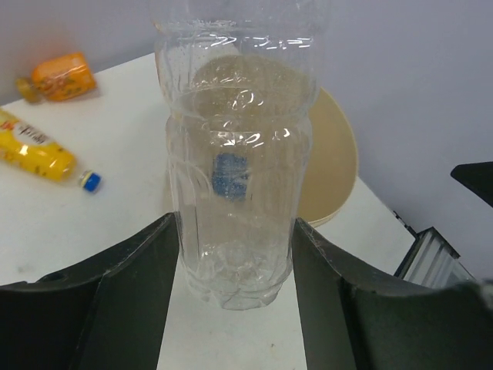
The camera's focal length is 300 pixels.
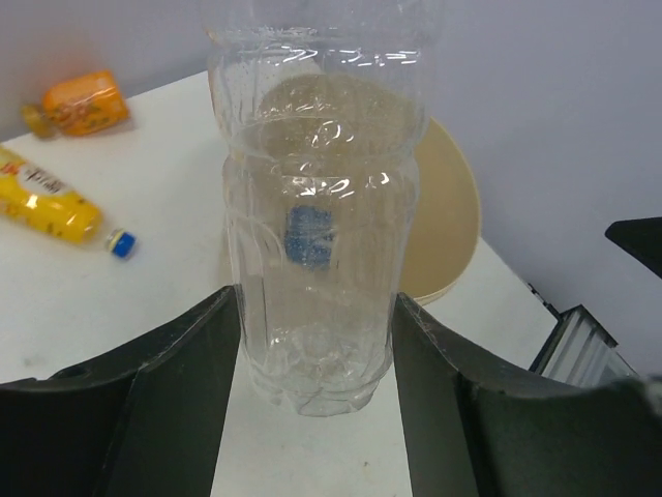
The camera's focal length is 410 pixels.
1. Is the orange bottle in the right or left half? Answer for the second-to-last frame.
Left
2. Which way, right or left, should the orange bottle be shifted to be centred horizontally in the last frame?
Right
